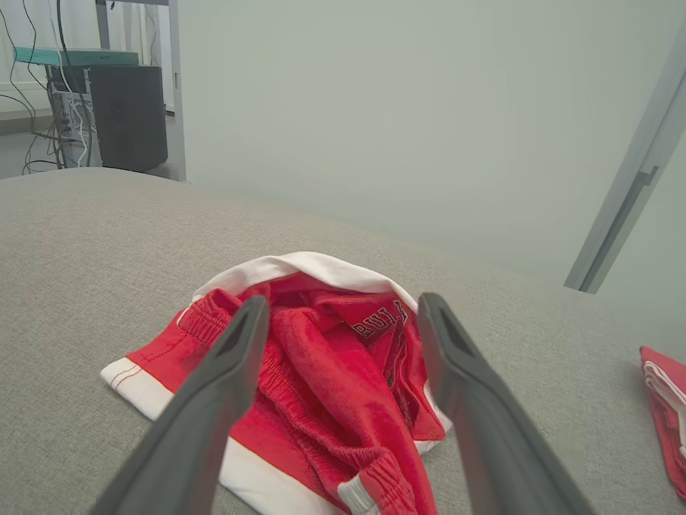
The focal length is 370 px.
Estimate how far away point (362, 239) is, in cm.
49.8
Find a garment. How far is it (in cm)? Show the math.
Pixel: (335, 430)
Edges: (227, 487), (401, 288)
Size in pixels = sqrt((401 - 227)**2 + (487 - 288)**2) = 264 px
Actual size ~ 14.9 cm
Depth = focal length * actual size / size in pixels = 370 * 14.9 / 264 = 20.9 cm
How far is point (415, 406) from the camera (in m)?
0.223
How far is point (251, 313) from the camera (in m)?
0.098
